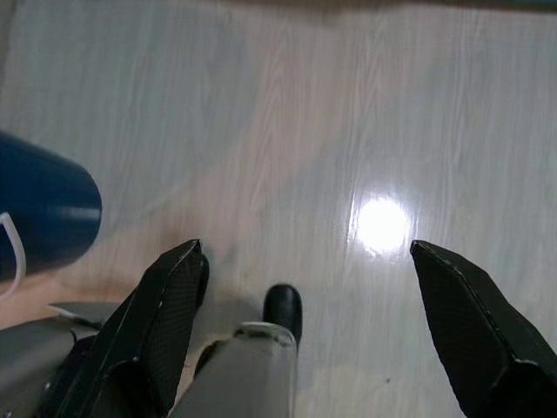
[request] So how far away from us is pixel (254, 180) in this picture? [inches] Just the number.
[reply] 26.1
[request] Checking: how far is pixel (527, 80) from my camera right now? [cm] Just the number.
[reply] 63.6
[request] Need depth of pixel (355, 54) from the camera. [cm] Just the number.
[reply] 66.2
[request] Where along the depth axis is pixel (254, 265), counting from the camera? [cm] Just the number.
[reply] 65.2
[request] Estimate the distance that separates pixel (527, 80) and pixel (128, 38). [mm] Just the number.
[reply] 769
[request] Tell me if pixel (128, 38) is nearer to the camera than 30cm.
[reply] nope
